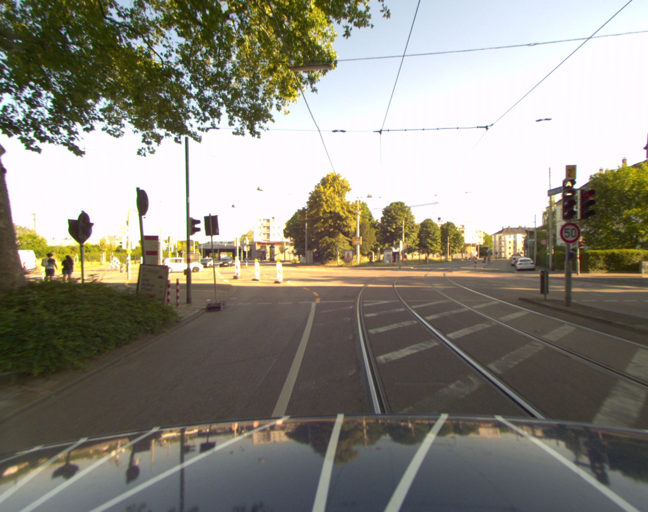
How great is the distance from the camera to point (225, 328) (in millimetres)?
7604

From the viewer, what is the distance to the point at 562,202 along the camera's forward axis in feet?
206

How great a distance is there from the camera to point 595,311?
7.76 meters

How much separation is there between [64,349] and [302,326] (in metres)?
4.22

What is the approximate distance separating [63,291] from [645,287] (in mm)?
22322

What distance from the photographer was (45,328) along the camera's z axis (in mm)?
4823

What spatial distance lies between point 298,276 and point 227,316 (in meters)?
15.3

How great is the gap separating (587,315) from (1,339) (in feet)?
37.7

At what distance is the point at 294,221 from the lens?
77131mm

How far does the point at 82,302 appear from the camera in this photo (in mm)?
5883

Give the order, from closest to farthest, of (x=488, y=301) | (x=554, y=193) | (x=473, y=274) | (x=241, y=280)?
(x=554, y=193), (x=488, y=301), (x=241, y=280), (x=473, y=274)

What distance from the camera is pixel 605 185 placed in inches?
1098

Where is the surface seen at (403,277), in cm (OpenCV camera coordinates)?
(586, 154, 2215)

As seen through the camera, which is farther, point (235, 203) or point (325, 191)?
point (325, 191)

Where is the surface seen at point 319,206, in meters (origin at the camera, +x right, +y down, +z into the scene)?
(-0.52, -7.82, 49.15)

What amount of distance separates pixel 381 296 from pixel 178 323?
7.14 m

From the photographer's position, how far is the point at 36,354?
4398 mm

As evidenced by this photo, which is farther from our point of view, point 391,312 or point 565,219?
point 565,219

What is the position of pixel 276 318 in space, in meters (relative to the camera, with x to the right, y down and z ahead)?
(-1.30, 1.72, 8.50)

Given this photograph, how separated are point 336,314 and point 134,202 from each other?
5504 millimetres

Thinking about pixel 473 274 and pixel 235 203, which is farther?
pixel 235 203

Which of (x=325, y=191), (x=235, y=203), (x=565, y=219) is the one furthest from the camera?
(x=565, y=219)

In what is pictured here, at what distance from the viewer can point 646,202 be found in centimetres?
2599
